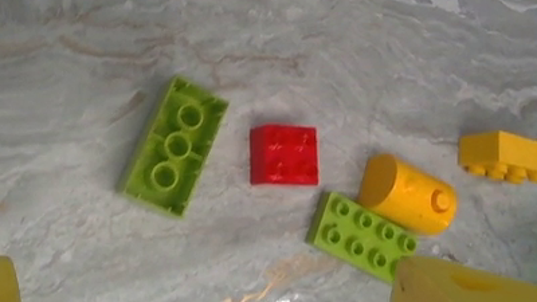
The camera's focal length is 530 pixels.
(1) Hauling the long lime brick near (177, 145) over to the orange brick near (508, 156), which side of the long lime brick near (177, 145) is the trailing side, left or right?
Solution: left
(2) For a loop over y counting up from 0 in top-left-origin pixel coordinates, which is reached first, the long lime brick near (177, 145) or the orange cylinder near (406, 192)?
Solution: the long lime brick
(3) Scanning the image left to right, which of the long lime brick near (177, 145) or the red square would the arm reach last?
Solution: the red square
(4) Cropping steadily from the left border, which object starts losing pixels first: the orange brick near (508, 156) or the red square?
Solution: the red square
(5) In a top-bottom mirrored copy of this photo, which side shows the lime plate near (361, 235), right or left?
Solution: right
